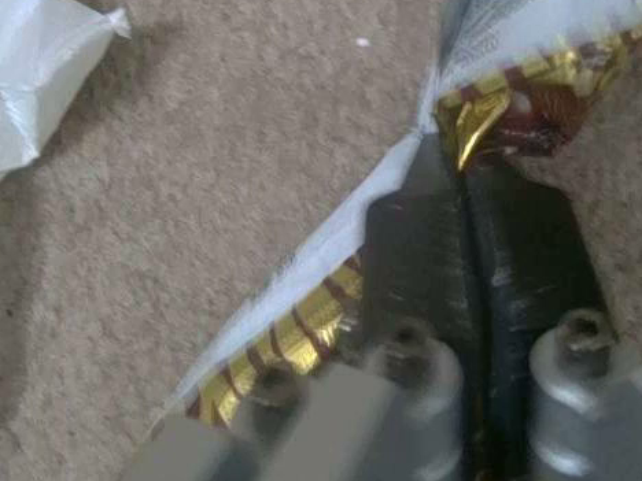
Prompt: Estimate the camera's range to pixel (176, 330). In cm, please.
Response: It's 14.0 cm away.

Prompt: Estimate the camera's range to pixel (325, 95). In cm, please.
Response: It's 13.3 cm away.

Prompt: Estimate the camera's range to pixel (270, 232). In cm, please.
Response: It's 13.6 cm away.

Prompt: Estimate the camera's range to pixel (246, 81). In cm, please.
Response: It's 13.5 cm away.

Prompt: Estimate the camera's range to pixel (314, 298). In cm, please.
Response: It's 12.2 cm away.

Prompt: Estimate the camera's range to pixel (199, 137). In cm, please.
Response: It's 13.7 cm away.

